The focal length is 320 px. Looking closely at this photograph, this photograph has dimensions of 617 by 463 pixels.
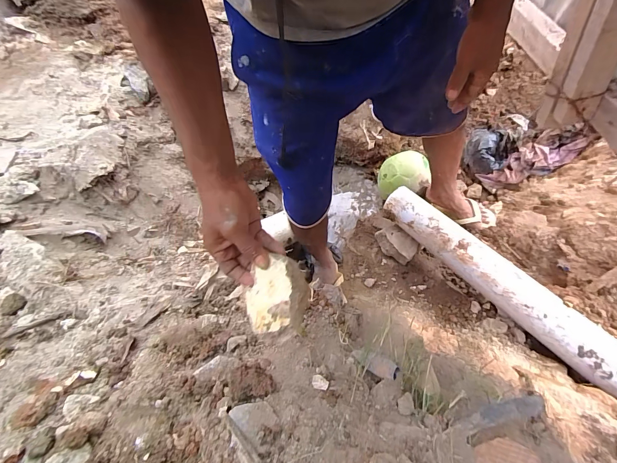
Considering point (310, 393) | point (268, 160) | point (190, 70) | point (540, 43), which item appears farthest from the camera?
point (540, 43)

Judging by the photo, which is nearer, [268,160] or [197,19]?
[197,19]

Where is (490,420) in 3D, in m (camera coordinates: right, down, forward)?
(0.238, 0.246, 0.414)

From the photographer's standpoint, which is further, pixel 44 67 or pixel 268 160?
pixel 44 67

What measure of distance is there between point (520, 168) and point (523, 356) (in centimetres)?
66.2

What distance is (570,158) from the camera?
109.2 centimetres

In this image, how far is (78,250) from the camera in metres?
0.73

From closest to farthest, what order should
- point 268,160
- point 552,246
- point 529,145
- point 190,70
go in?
point 190,70
point 268,160
point 552,246
point 529,145

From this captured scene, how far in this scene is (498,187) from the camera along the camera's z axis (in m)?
1.16

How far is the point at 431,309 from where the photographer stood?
3.170ft

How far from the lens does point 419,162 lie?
3.776 feet

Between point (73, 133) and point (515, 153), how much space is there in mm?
1394

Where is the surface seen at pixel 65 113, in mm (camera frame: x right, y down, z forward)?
(-683, -331, 890)

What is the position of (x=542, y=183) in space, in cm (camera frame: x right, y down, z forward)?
(81.0, -16.4, 109.6)

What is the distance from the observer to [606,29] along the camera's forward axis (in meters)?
0.49

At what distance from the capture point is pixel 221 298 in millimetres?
645

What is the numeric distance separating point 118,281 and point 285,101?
543 mm

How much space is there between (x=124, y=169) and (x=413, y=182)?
0.93 m

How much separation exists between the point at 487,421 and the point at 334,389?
200mm

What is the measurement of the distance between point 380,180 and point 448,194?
0.831ft

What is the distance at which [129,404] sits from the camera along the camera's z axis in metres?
0.42

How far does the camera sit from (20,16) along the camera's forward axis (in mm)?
1059
